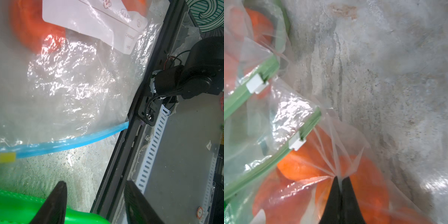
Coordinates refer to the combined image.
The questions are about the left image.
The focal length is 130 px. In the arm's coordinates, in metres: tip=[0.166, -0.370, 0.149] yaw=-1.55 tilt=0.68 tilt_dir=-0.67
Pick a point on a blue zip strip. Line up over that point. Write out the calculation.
Blue zip strip: at (54, 144)
Going straight down, the gripper lands at: (60, 148)
Gap right in the image ≈ -0.009 m
Gap up in the image ≈ 0.006 m
Image right, in the arm's axes = (cos(yaw), sin(yaw)) = (cos(-1.55), sin(-1.55)) = (0.021, -1.000)
Image up, in the arm's axes = (-sin(yaw), cos(yaw)) = (1.000, 0.021)
Move = gap right * image right + gap up * image up = -0.009 * (0.021, -1.000) + 0.006 * (1.000, 0.021) = (0.006, 0.009) m
Goal = tip + move = (0.166, -0.370) + (0.006, 0.009) = (0.172, -0.361) m
Distance to move = sqrt(0.006^2 + 0.009^2) = 0.011 m
Lined up before the move (within 0.02 m)? 0.011 < 0.02, so yes
